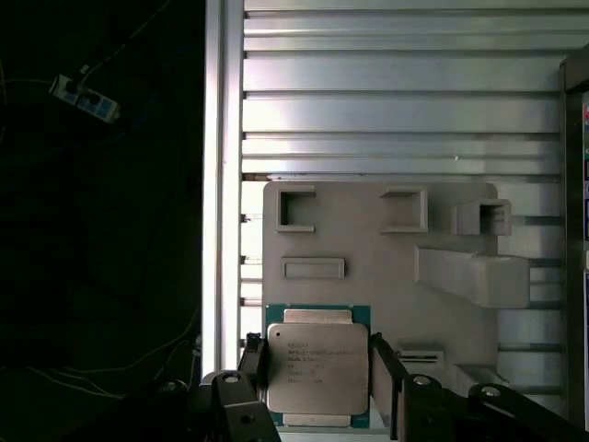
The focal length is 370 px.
How far away from the viewer does the flat grey plastic fixture plate at (368, 244) sit? Say it as you would aloud. -> three hundred thirty-nine millimetres
How far away from the viewer does the ribbed aluminium table at (386, 110) sit? Say it as you would aloud. -> three hundred forty-six millimetres
How far away from the viewer does the surface at (483, 126) sit? Say it as you would aloud. -> three hundred forty-two millimetres
How far away from the viewer does the surface at (564, 37) sit? Say it as you would aloud. -> three hundred thirty-nine millimetres
How far away from the viewer does the surface at (454, 248) sit? Say it as you would aloud. -> three hundred thirty-seven millimetres
